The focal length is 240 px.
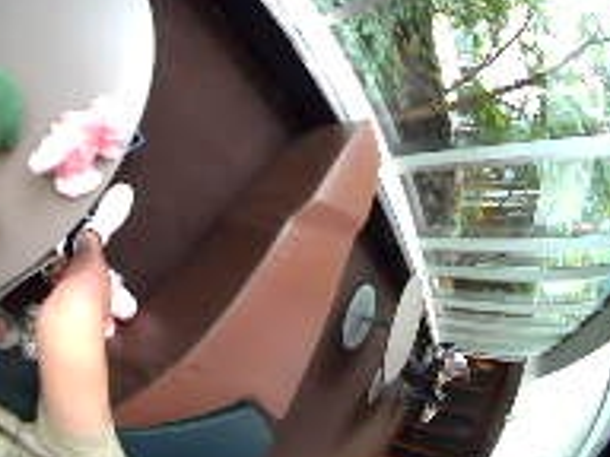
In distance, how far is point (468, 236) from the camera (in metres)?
2.198

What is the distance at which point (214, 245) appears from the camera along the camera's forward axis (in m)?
0.860

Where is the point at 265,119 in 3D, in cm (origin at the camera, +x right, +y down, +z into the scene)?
(-20.1, -58.3, 117.9)

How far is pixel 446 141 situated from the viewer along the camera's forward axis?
1539 mm

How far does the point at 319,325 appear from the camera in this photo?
0.953m

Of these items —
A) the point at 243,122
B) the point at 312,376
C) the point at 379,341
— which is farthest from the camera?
the point at 379,341

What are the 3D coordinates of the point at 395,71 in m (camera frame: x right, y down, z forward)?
(0.603, -0.927, 1.252)

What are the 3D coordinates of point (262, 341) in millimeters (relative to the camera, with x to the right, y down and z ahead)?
(-120, 353, 718)

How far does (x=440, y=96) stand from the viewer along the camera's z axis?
1.270 m

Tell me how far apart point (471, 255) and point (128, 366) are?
2919 mm

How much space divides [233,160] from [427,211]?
1845 mm

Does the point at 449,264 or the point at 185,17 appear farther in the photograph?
the point at 449,264

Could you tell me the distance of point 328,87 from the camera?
1098 millimetres

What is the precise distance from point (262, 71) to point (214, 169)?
0.678 m

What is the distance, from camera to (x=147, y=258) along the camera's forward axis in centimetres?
78.9

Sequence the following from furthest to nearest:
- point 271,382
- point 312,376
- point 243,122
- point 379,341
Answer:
point 379,341 > point 312,376 > point 243,122 > point 271,382

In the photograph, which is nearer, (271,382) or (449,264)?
(271,382)

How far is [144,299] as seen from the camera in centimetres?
78.4

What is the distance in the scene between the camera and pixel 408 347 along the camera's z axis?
1.877 metres

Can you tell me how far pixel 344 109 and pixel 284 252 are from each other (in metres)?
0.899

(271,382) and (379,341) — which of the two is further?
(379,341)

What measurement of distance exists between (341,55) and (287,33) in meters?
0.512

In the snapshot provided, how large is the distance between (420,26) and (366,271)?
185.4cm
